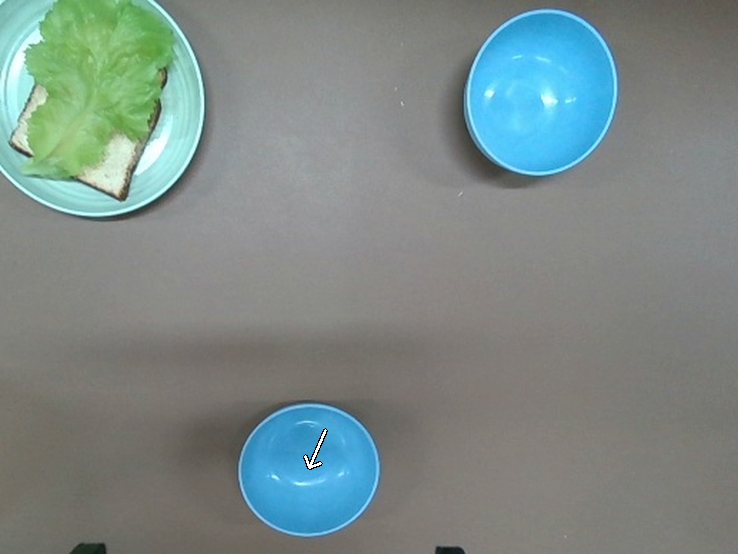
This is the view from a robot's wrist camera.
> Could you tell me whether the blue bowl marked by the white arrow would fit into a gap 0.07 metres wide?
nope
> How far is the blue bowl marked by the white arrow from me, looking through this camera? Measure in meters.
approximately 0.577 metres
